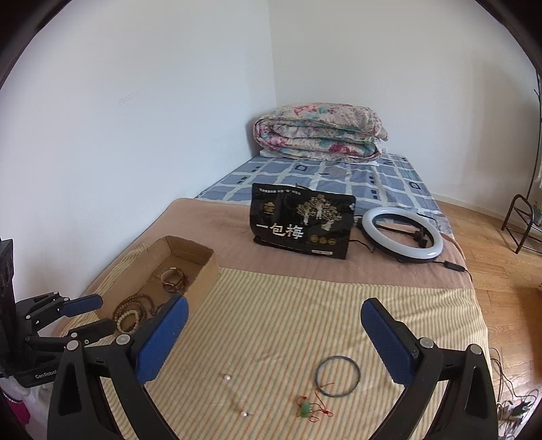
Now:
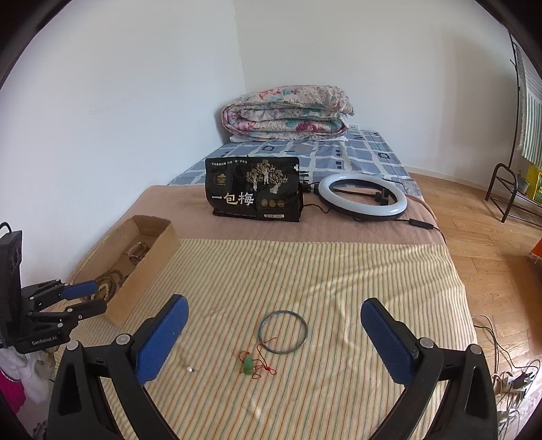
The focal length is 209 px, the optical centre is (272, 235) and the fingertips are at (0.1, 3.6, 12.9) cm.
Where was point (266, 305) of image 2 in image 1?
[322, 350]
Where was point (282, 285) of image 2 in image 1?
[336, 330]
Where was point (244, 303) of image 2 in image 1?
[299, 348]
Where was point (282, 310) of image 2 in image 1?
[337, 355]
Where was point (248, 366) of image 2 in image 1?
[305, 410]
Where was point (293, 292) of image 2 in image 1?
[347, 337]
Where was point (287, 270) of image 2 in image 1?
[339, 313]
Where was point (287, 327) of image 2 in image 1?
[342, 372]
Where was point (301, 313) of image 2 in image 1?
[355, 358]
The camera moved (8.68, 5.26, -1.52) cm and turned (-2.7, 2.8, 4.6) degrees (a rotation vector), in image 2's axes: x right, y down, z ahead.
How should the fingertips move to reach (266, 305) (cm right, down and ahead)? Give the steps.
In image 1: (322, 350)
Lens distortion: too large to triangulate
Depth by eye ≈ 31.6 cm
Right of the camera ≈ -0.9 cm
Down from the camera ≈ 11.0 cm
From the fingertips = (right, down, depth) - fingertips = (-0.9, 11.0, 31.6) - (0.1, 3.6, 12.9) = (-1.0, 7.4, 18.7) cm
Would closing now pinch that exact spot? no
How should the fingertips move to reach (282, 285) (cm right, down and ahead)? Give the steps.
In image 1: (336, 330)
Lens distortion: too large to triangulate
Depth by eye ≈ 34.2 cm
Right of the camera = (x - centre x) * depth / focal length = (282 - 272) * 34.2 / 209 = 1.6 cm
Down from the camera = (y - centre y) * depth / focal length = (285 - 235) * 34.2 / 209 = 8.2 cm
From the fingertips = (right, down, depth) - fingertips = (1.6, 8.2, 34.2) - (0.1, 3.6, 12.9) = (1.5, 4.6, 21.3) cm
Would closing now pinch that exact spot? no
